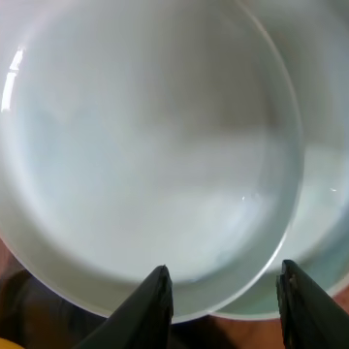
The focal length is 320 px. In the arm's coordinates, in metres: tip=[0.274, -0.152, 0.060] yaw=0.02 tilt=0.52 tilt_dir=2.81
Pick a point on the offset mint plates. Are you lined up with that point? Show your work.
Offset mint plates: at (133, 145)
Spot straight below the gripper: (279, 219)
Error right in the image ≈ -0.074 m
Error up in the image ≈ 0.029 m
Image right, in the arm's axes = (cos(yaw), sin(yaw)) = (cos(0.02), sin(0.02)) = (1.000, 0.020)
Image up, in the arm's axes = (-sin(yaw), cos(yaw)) = (-0.020, 1.000)
Move = error right · image right + error up · image up = -0.074 · (1.000, 0.020) + 0.029 · (-0.020, 1.000) = (-0.075, 0.028) m
Goal = tip + move = (0.274, -0.152) + (-0.075, 0.028) = (0.199, -0.124) m
Distance to move = √((-0.075)² + 0.028²) = 0.080 m
Lined up (within 0.02 m)? 0.080 ≥ 0.02, so no
